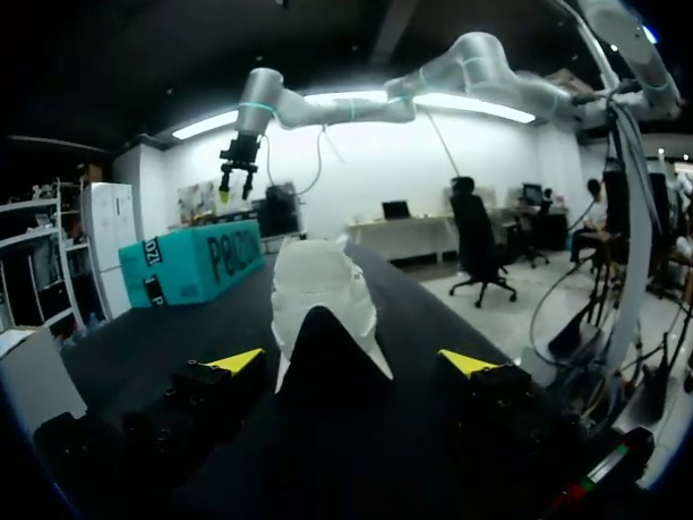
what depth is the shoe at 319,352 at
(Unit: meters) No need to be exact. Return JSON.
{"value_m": 0.14}
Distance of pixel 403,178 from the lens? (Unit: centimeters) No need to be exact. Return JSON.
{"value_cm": 316}
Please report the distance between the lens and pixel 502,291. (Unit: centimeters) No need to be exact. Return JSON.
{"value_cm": 199}
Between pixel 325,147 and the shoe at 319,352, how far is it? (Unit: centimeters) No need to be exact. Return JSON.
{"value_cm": 333}
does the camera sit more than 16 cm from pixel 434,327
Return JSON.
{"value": true}
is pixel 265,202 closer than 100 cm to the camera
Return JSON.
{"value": false}
